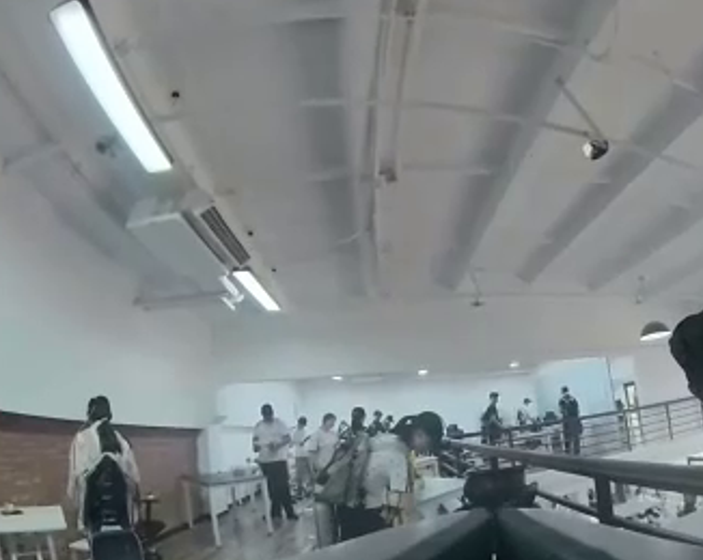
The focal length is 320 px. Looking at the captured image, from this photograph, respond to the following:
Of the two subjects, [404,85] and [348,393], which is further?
[348,393]

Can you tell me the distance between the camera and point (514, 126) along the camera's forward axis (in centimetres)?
246.7

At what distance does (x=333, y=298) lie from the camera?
5.563 meters

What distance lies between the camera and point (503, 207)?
354.3 cm

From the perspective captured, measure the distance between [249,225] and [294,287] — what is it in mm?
1578

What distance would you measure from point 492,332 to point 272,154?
13.008 feet

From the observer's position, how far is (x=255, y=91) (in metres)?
2.295

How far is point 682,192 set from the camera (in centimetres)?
257.6

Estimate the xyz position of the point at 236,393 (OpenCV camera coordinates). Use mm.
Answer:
(-1904, 1692, 5246)

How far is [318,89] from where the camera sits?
2310 mm

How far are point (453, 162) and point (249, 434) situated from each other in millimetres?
4776

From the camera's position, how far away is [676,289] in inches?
146.24

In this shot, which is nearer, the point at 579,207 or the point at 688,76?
the point at 688,76

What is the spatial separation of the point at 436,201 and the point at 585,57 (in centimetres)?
203.4

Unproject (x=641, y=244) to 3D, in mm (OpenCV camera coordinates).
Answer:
(4088, -770, 3559)

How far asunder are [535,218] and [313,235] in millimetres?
2697

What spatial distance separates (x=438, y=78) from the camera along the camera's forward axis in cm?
219.6

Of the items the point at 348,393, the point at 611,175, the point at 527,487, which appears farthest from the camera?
the point at 348,393

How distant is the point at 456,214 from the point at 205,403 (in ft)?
14.787

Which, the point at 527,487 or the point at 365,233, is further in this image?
the point at 365,233

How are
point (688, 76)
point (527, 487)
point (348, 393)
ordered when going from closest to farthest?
point (527, 487) < point (688, 76) < point (348, 393)

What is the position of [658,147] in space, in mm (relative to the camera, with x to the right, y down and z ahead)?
(2633, -1458, 2115)

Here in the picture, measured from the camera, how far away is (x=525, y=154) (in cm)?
255.3
